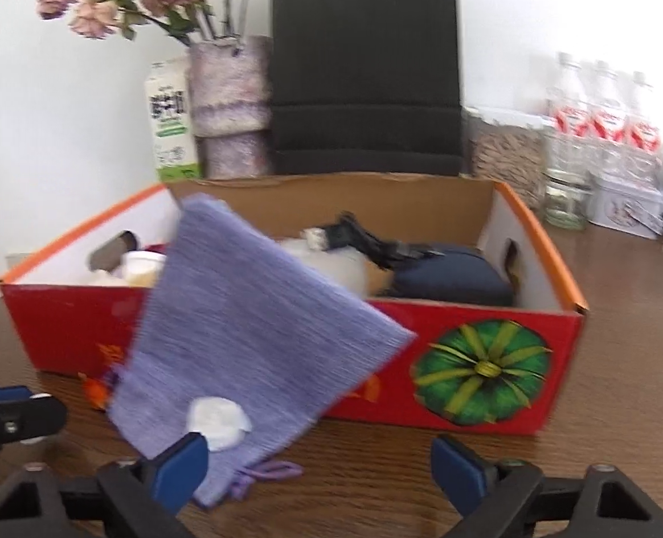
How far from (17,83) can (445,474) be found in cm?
117.6

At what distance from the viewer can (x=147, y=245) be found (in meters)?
0.361

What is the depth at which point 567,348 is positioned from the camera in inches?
5.93

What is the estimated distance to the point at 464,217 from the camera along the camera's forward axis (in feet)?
1.188

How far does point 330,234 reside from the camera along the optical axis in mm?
237

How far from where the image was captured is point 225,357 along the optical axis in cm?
18.1

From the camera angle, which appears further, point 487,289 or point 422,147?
point 422,147

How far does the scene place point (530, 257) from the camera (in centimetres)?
23.1

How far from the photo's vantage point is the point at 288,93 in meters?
0.543

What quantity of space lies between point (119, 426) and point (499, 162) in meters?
0.505

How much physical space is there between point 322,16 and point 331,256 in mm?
421

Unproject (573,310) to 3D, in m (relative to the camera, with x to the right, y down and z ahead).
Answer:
(0.097, 0.013, 0.150)

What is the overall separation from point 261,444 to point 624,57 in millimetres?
690

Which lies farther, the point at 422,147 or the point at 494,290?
the point at 422,147

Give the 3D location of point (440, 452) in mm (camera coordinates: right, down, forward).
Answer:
(32, 53, 113)

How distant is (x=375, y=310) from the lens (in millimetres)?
154
